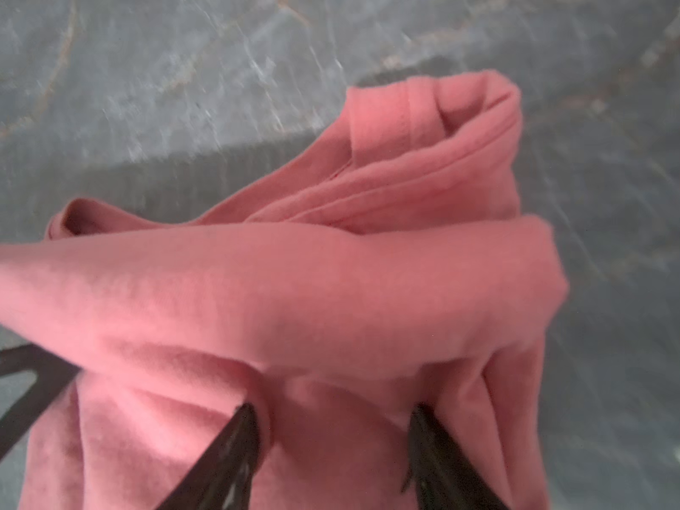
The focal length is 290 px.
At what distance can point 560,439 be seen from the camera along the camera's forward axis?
0.087 meters

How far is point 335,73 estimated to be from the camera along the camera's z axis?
0.374 ft

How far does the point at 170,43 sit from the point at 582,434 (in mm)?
228

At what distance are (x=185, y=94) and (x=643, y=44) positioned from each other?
17.5 centimetres

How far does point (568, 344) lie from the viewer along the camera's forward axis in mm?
87

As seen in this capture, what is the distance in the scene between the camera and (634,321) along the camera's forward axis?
8.1 cm

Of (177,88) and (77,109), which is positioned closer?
(177,88)

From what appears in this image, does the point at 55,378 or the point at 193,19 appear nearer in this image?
the point at 55,378

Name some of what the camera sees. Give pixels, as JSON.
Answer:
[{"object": "shirt", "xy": [298, 287]}]

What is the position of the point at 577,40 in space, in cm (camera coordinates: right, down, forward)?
(7.1, -6.0, 8.7)

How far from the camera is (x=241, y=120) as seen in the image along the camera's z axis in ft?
0.427

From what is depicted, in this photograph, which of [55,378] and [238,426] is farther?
[55,378]

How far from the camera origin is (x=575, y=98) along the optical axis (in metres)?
0.087

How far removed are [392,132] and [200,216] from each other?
9.7cm

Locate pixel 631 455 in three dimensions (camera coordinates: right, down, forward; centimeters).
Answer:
(8.1, 5.2, 8.1)

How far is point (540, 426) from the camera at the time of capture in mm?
89

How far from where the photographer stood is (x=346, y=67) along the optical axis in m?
0.113

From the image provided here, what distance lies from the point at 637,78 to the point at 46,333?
0.675 feet
